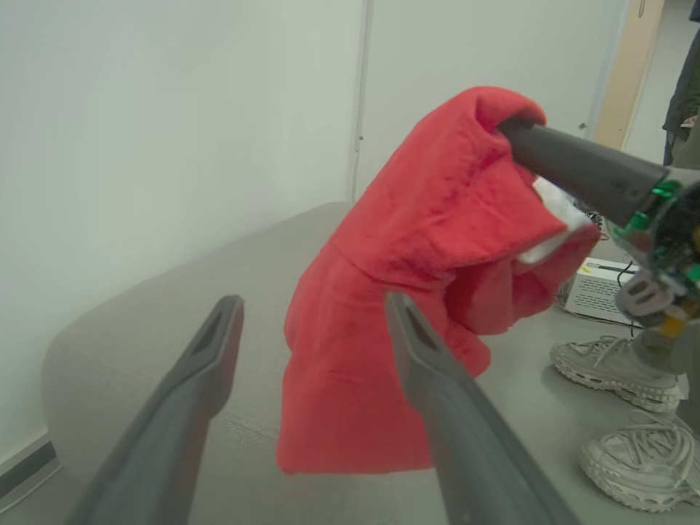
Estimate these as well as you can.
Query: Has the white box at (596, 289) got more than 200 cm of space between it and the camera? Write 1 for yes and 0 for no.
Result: 0
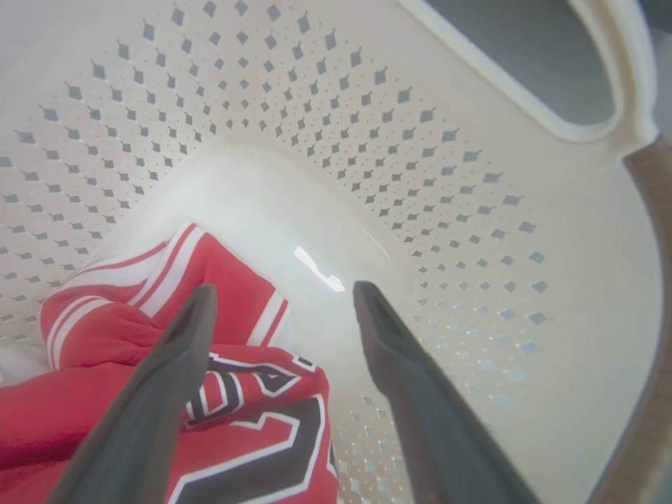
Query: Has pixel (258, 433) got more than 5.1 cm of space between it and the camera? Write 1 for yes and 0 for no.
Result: 1
